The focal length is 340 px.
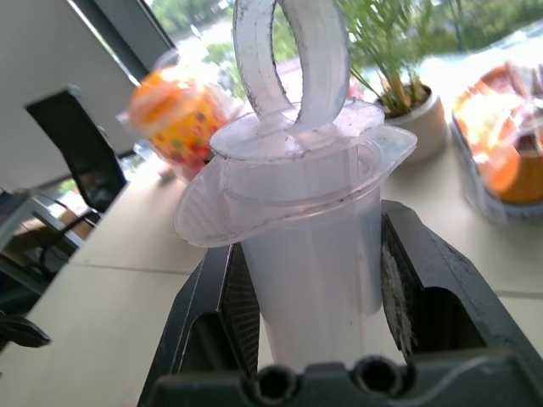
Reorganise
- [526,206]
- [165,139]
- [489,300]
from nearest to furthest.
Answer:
[489,300], [526,206], [165,139]

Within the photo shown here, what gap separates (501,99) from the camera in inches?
13.14

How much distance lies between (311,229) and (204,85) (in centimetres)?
52.3

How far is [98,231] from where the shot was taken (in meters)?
0.660

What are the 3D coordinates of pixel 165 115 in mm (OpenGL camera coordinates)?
(-160, 137, -517)

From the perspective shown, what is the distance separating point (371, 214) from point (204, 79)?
0.533 metres

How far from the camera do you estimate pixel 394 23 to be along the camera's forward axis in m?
0.289

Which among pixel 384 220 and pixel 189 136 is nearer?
pixel 384 220

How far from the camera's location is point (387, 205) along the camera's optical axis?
3.11 inches

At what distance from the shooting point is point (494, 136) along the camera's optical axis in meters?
0.303

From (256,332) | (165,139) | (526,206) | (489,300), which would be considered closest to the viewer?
(489,300)

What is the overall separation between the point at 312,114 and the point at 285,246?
0.027 metres

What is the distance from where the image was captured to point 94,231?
66.9cm

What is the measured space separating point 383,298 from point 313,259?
24 mm

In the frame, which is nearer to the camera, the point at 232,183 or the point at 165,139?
the point at 232,183

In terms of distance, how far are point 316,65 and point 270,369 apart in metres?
0.053

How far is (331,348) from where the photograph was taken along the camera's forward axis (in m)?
0.085

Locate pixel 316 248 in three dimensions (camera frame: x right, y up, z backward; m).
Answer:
(0.010, -0.009, -0.070)

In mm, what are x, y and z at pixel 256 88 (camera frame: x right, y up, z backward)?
(-2, 24, -69)

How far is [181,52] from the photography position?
55.2 centimetres

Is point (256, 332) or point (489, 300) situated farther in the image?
point (256, 332)

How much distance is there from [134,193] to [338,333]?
0.692 meters

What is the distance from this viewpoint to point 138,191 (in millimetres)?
703
